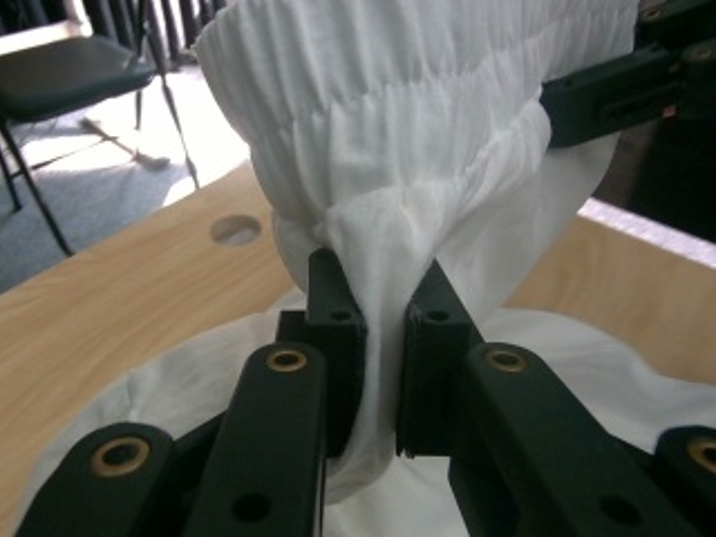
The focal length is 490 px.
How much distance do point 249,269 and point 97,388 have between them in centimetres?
15.7

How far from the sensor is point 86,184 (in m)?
1.57

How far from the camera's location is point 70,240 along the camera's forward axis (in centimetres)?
136.5

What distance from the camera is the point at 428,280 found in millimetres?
94

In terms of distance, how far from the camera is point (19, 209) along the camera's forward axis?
1.44 meters

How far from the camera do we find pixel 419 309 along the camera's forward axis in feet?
0.28

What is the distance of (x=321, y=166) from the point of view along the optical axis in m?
0.10

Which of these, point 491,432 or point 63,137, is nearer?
point 491,432

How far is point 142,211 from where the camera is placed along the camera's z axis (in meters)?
1.48

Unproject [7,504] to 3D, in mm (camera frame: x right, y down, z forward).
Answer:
(-208, 140, 271)

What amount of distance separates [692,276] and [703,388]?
5.46 inches

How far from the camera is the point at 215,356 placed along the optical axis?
34.2cm

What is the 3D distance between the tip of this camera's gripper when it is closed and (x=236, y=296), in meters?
0.31

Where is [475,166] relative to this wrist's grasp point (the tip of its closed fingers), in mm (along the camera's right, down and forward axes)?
(27, -32, 5)

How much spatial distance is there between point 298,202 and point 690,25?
17.1 cm

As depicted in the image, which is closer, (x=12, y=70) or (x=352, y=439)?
(x=352, y=439)

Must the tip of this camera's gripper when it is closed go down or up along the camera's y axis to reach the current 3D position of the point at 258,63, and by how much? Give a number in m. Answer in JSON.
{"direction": "up", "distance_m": 0.048}

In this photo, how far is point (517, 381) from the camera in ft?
0.23

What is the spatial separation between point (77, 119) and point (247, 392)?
222.9cm

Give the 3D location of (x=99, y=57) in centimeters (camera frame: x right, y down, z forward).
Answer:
(-68.1, -55.8, 122.6)

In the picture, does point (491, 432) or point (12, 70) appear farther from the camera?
point (12, 70)

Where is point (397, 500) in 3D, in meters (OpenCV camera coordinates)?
(0.023, 0.138, 0.290)

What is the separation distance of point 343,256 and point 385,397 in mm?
27

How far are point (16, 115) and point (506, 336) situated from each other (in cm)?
118.6

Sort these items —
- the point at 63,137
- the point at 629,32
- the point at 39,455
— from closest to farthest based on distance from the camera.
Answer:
the point at 629,32
the point at 39,455
the point at 63,137

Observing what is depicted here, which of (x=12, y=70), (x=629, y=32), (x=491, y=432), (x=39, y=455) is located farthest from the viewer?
(x=12, y=70)

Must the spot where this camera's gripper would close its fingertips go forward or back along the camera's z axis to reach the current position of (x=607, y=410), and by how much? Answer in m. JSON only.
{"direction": "forward", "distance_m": 0.217}
